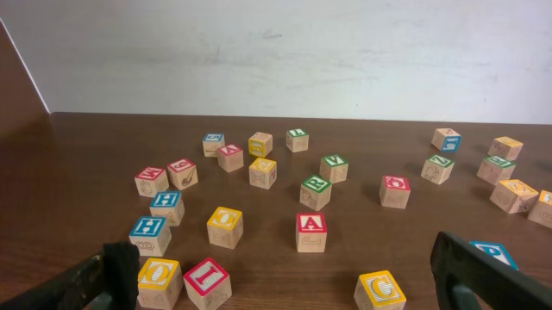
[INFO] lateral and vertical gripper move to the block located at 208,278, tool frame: 5.8 cm to the left; 13.2 cm down
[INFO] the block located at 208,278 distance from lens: 24.4 cm
